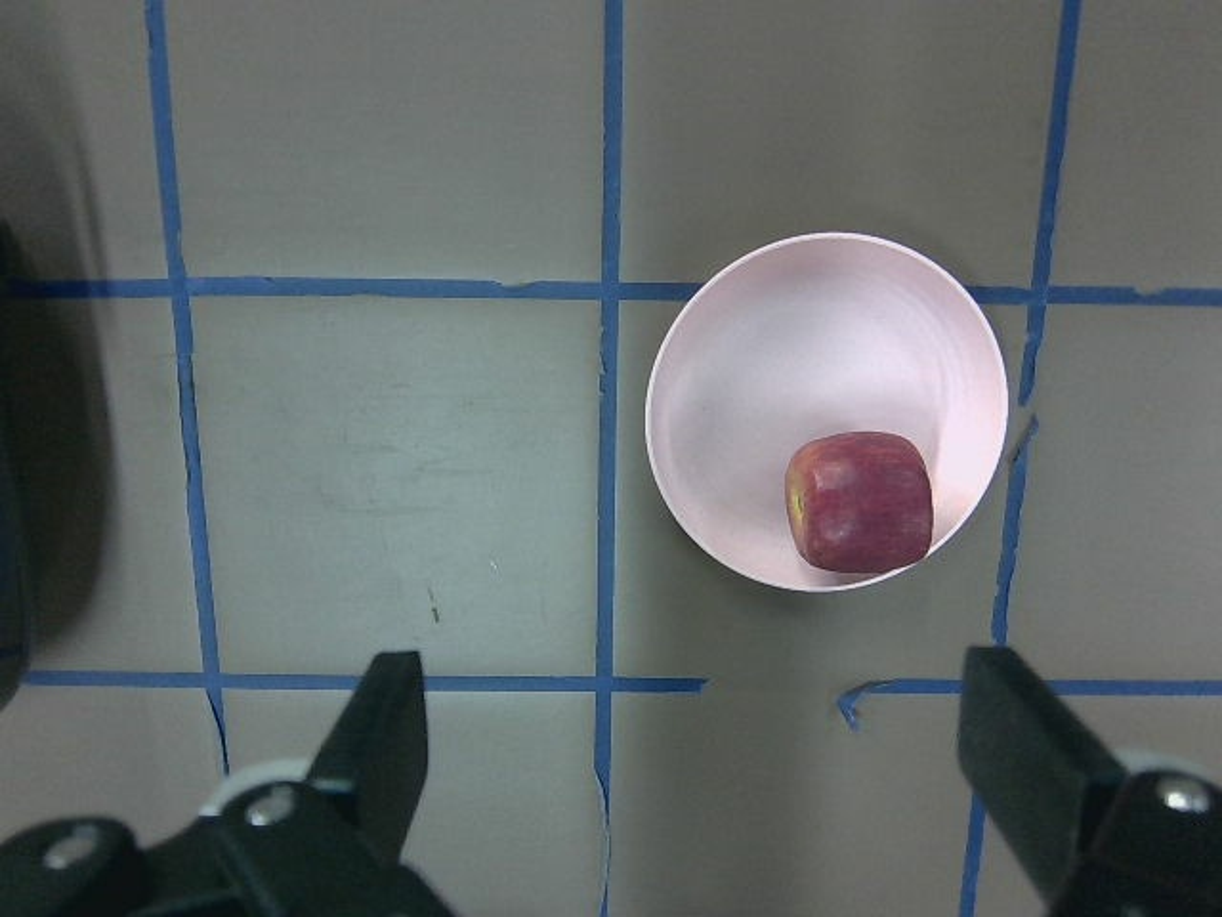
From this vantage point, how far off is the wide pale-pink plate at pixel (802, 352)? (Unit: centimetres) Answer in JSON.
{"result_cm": 49.7}
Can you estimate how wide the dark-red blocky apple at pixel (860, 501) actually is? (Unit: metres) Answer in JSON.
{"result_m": 0.073}
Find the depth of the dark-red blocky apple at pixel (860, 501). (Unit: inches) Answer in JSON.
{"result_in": 17.4}
